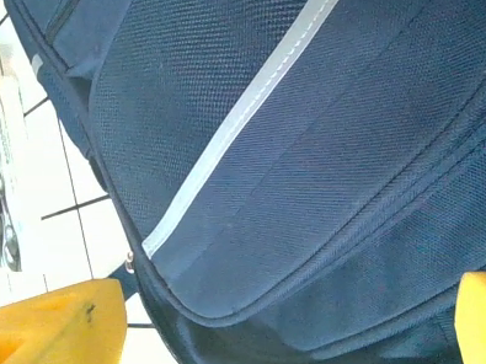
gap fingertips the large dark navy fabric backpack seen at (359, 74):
77 mm
